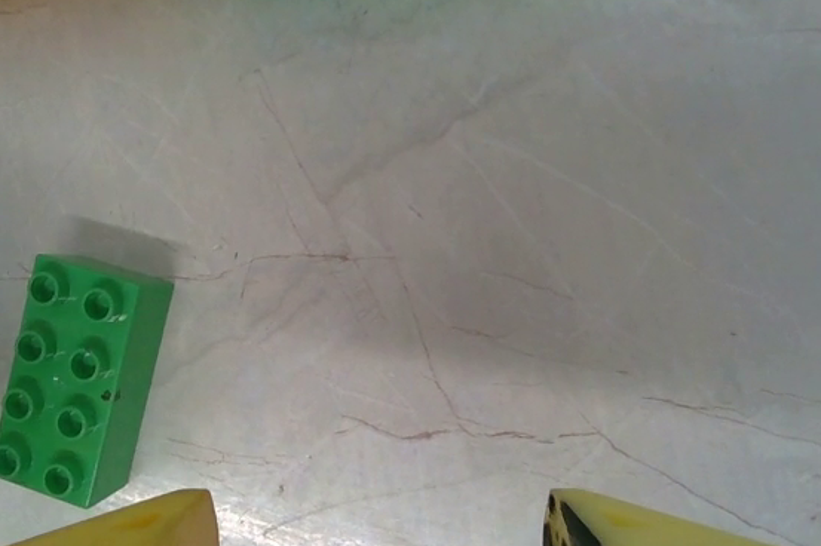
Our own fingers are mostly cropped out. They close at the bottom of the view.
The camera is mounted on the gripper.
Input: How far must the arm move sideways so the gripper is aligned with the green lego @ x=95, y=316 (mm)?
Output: left: 73
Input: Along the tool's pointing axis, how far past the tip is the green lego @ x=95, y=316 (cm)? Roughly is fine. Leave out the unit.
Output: 7
